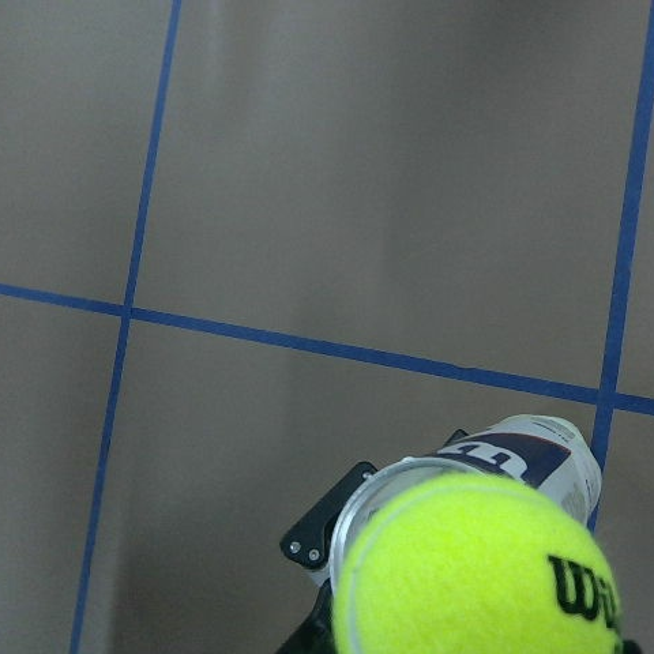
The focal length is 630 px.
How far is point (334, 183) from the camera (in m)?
0.474
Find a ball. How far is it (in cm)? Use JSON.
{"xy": [470, 564], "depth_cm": 12.4}
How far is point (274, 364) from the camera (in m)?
0.484
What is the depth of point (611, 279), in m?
0.397
